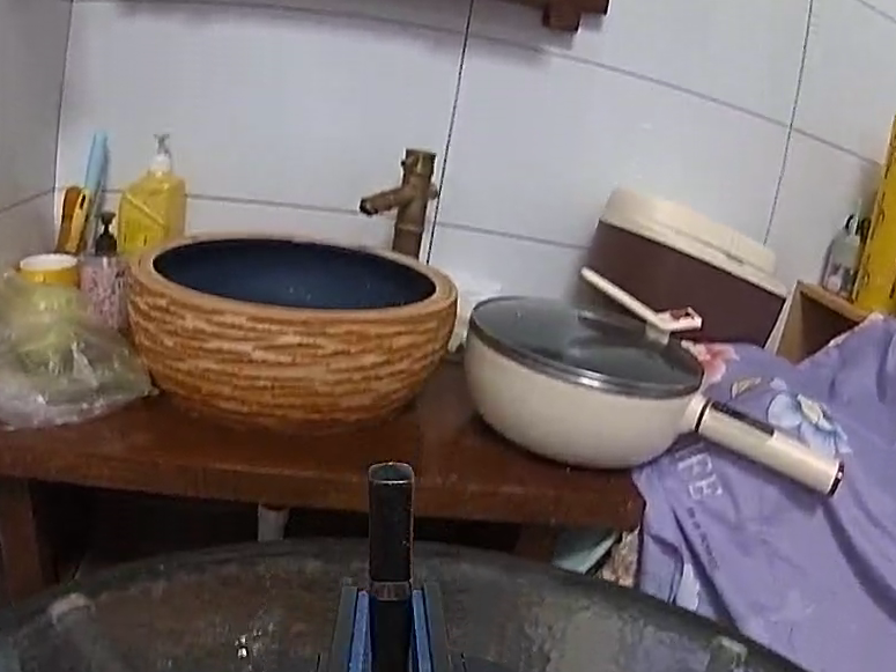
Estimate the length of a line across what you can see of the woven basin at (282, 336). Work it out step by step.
Physical span: about 33.8 cm
Opposite edges: (129, 319), (443, 350)
Span in pixels = sqrt((443 - 129)^2 + (350 - 319)^2) = 316 px
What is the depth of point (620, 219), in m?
0.919
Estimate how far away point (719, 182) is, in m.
1.061
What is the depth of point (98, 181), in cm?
92.4
